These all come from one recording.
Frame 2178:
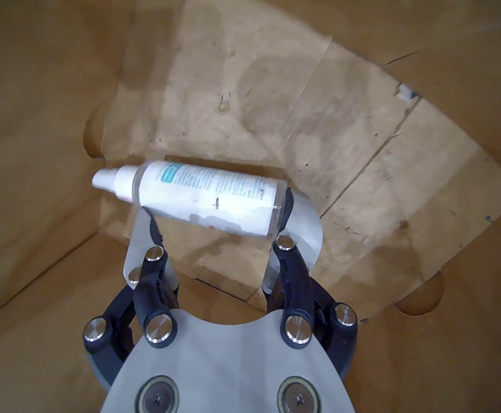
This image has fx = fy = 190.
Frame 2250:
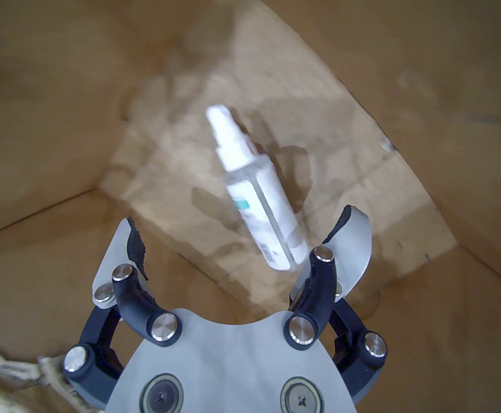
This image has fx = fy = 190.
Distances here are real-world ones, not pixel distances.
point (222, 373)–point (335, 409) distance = 4.5 cm
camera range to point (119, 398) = 6.7 cm
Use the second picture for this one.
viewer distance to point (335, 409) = 6.5 cm
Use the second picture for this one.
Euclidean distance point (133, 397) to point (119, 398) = 0.6 cm
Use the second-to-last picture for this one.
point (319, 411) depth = 6.5 cm
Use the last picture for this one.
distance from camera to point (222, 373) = 7.1 cm
